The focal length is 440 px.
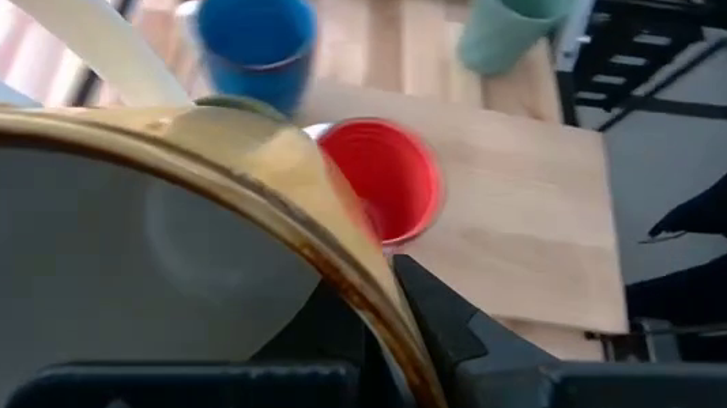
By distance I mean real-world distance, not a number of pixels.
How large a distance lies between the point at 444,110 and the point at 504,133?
6.3cm

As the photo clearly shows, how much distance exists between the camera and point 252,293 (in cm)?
12.7

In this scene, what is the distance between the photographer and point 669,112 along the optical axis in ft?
5.74

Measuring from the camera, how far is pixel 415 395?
69mm

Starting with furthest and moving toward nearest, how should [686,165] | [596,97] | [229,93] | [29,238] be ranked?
[686,165] > [596,97] > [229,93] > [29,238]

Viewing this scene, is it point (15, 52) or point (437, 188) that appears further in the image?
point (15, 52)

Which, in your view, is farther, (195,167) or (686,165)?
(686,165)

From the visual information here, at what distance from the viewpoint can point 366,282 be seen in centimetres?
6.8

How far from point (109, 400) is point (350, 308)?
0.146ft

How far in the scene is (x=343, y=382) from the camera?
35mm

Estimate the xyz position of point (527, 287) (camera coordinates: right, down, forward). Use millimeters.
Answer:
(138, 71, 381)

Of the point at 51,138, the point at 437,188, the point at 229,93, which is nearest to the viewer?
the point at 51,138

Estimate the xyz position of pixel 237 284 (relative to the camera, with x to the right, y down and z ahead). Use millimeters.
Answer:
(-37, 24, 129)

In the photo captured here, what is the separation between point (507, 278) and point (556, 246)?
59 millimetres

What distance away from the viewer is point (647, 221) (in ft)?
4.89

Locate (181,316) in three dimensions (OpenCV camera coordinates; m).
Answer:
(-0.054, 0.033, 0.129)

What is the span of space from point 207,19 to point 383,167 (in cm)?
16.6

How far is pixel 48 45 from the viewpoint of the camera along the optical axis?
43.5 centimetres

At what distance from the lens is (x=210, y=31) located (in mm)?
312

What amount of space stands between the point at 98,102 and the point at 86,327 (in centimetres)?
37.7

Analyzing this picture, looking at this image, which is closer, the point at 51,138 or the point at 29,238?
the point at 51,138

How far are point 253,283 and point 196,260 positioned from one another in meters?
0.02

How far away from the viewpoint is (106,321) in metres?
0.12
